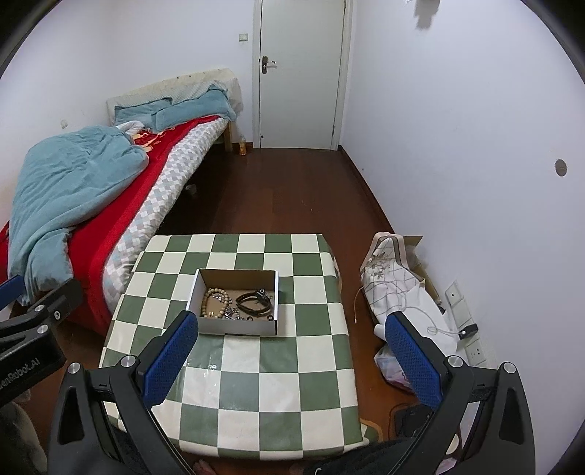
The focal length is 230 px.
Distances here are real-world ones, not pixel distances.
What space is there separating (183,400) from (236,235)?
1.562 ft

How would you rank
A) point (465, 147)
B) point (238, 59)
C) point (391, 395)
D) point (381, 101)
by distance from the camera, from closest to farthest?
point (465, 147)
point (391, 395)
point (381, 101)
point (238, 59)

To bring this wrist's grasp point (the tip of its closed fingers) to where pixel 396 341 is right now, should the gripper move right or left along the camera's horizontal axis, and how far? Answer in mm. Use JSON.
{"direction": "right", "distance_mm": 50}

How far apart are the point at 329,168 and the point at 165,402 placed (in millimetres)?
2152

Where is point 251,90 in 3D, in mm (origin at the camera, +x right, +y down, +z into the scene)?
(-404, -1597, 1847)

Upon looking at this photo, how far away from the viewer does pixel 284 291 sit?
535 millimetres

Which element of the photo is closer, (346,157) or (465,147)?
(465,147)

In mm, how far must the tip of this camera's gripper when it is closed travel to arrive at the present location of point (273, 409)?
338

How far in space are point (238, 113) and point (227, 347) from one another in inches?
90.54

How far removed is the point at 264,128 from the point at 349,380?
7.914ft

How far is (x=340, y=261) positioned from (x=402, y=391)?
759mm

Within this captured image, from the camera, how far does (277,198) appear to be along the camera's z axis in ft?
5.343

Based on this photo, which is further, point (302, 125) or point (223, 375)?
point (302, 125)

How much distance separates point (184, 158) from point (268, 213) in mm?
668

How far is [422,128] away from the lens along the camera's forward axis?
2.881 feet

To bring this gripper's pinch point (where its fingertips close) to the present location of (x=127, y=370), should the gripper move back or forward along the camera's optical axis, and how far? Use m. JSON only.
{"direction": "back", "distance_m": 0.072}

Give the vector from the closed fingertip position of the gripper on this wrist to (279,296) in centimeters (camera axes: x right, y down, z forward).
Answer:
(-3.0, 7.7, 39.2)

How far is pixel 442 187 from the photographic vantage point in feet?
2.632

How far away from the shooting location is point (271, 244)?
644 millimetres

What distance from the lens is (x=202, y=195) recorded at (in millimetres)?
1632

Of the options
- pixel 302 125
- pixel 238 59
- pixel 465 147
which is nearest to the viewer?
pixel 465 147

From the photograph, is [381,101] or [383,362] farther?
[381,101]

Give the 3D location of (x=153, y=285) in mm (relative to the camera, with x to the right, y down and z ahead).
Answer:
(-367, 98, 515)

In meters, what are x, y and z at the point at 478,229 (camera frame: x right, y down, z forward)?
(0.681, -0.069, 0.606)

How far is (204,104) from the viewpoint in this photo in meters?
1.639

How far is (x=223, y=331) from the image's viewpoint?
438mm

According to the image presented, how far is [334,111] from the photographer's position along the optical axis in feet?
6.760
